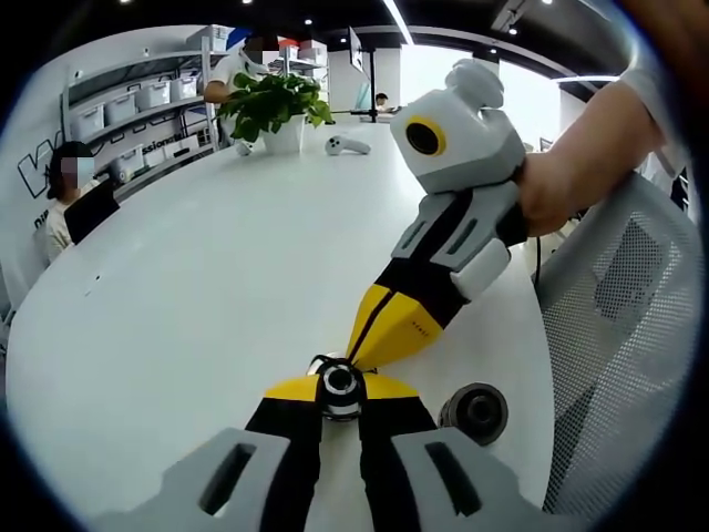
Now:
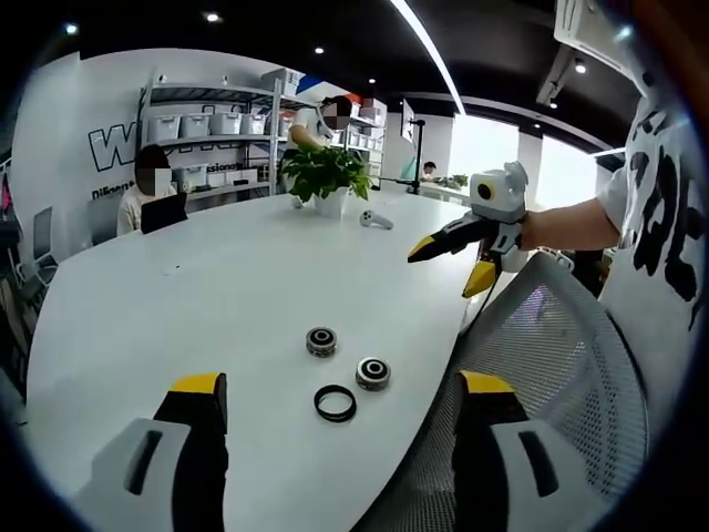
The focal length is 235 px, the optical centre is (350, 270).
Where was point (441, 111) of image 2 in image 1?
[387, 43]
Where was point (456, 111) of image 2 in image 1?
[404, 42]
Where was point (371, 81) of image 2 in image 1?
[308, 22]
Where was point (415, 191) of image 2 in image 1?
[374, 120]
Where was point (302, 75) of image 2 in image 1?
[232, 29]
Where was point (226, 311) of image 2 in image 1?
[155, 341]
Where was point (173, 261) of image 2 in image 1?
[96, 270]
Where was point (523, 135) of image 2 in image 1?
[478, 61]
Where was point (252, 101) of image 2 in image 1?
[179, 67]
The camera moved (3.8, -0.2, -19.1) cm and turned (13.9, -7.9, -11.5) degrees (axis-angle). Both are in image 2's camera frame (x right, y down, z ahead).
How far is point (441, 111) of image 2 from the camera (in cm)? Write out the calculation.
Same point in image 1: (387, 43)
Lens distortion: too large to triangulate
Depth by eye ≈ 417.5 cm
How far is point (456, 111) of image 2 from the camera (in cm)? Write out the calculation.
Same point in image 1: (404, 42)
Lens distortion: too large to triangulate
Depth by eye ≈ 400.6 cm
